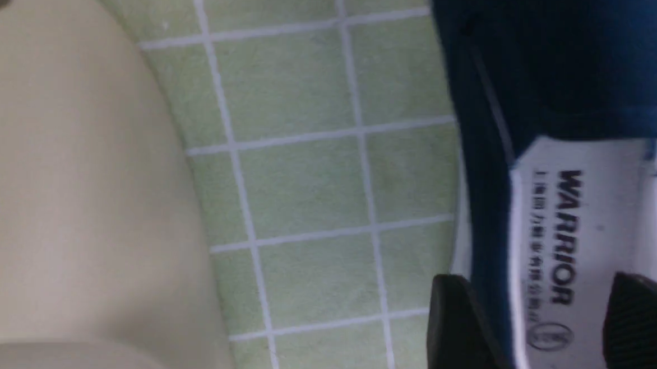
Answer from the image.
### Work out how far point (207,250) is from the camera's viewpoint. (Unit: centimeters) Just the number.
19.2

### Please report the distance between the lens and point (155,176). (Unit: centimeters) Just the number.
16.9

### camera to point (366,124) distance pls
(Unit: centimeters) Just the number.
19.0

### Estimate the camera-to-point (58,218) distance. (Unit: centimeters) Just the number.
13.9

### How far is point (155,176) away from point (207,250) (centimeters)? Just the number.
3.7

